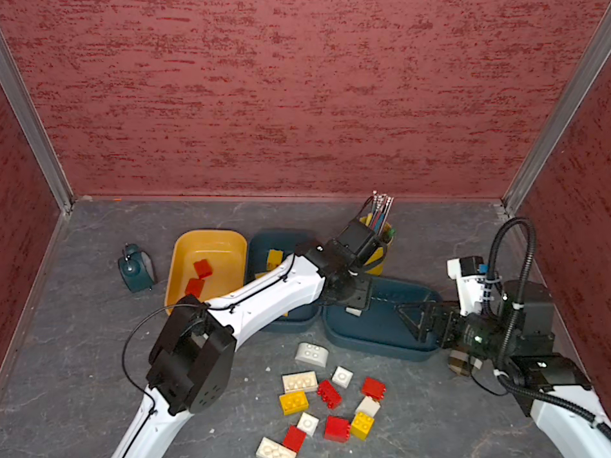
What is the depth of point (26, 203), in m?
1.102
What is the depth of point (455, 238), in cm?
117.4
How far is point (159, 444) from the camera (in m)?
0.623
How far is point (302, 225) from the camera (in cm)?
120.8
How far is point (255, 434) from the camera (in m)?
0.859
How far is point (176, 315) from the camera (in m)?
0.581
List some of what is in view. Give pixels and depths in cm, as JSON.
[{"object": "white curved lego", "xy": [307, 352], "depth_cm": 94.4}, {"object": "small teal bottle", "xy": [136, 268], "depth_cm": 99.8}, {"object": "small white lego", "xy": [307, 422], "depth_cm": 86.3}, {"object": "red lego", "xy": [335, 428], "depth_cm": 86.1}, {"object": "yellow lego", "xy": [295, 402], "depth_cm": 89.0}, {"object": "small white lego", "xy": [341, 375], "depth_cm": 92.7}]
